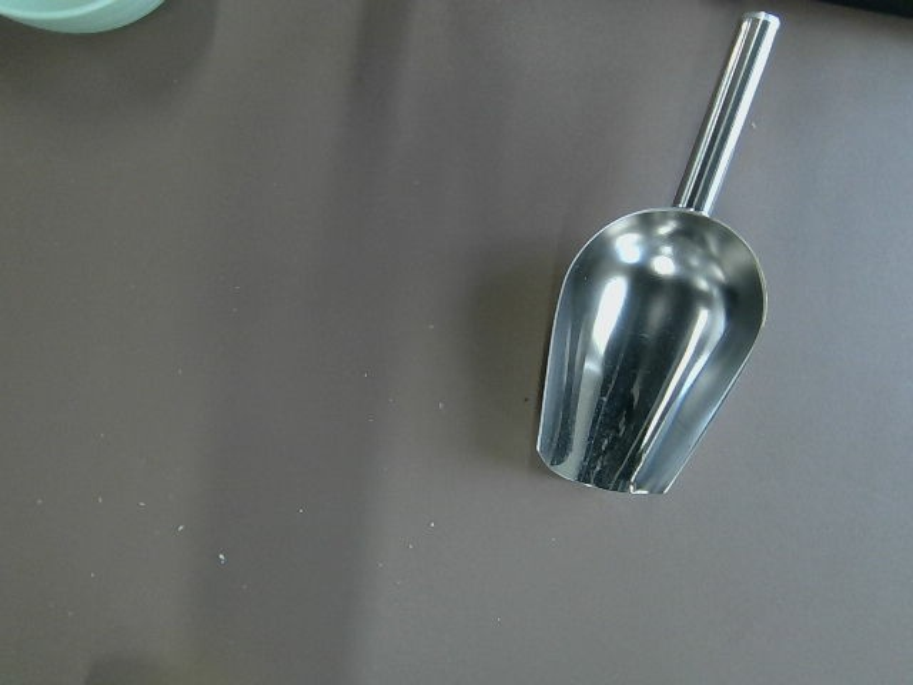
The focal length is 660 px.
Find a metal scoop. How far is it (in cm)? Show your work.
Pixel: (664, 298)
Edges: (620, 220), (765, 298)
Size in the image = √((765 - 620)² + (298 - 220)²) = 165 px
Actual size ≈ 7.7 cm
Distance from the camera = focal length · actual size / size in the image = 660 · 7.7 / 165 = 30.8 cm
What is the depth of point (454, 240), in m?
0.352
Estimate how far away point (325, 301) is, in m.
0.352
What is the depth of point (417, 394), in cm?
35.2
